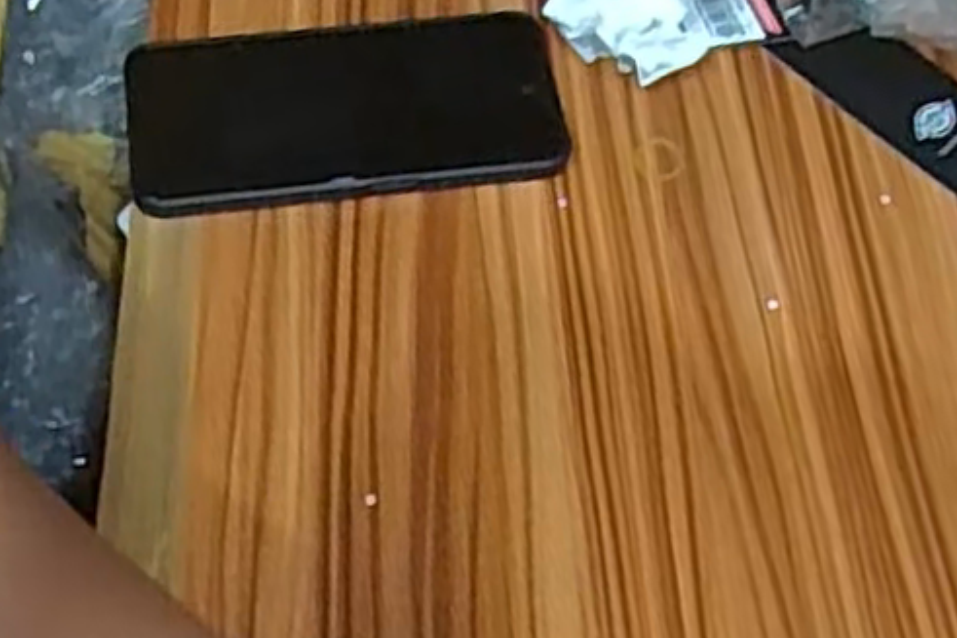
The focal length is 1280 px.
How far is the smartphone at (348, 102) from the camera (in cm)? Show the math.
Opposite edges: (127, 135), (559, 94)
Physical span across the line of sight: about 17.2 cm
Span in the image = sqrt((559 - 127)^2 + (135 - 94)^2) = 434 px
Distance from the camera = focal length * physical span / span in the image = 1280 * 17.2 / 434 = 50.7 cm
